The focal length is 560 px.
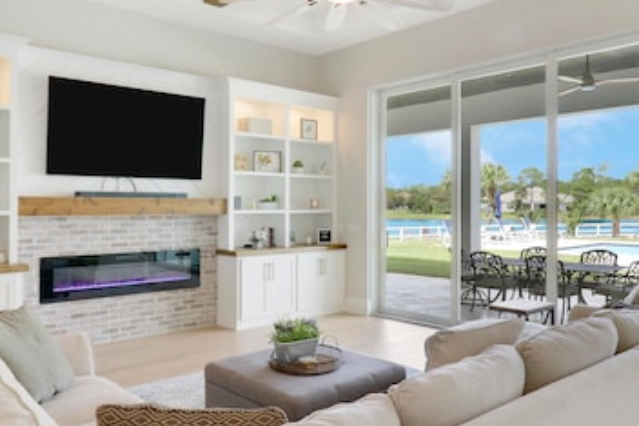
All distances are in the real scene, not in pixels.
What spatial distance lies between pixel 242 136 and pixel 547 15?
11.1ft

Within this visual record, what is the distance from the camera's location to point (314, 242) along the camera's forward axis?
7102 mm

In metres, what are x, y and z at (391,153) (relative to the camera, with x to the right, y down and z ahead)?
(0.88, -0.74, 6.86)

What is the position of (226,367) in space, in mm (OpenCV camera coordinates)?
(-523, 862, 3099)

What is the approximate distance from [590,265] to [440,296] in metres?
1.76

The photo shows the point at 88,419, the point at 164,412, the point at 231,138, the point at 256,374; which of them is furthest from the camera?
the point at 231,138

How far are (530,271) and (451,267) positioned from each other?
93 centimetres

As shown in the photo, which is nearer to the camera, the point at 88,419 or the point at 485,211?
the point at 88,419

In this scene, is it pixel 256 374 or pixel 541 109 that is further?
pixel 541 109

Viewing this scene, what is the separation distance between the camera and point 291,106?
679 centimetres

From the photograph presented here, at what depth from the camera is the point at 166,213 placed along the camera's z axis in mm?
5722

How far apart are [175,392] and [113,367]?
38.2 inches

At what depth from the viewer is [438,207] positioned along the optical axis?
633 cm

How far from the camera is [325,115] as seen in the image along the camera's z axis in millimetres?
7267

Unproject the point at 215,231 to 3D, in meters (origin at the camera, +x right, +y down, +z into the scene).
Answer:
(-1.19, 0.21, 6.33)

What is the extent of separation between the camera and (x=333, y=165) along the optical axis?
23.7ft

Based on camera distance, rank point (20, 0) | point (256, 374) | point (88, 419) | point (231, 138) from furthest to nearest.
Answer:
point (231, 138), point (20, 0), point (256, 374), point (88, 419)

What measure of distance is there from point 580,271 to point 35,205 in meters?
4.97

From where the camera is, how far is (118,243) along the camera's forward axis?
5610mm

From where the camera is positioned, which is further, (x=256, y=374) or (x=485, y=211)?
(x=485, y=211)

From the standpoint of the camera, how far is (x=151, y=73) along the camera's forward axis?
18.8 ft

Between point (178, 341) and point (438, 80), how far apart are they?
396cm

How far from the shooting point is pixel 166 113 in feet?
19.0
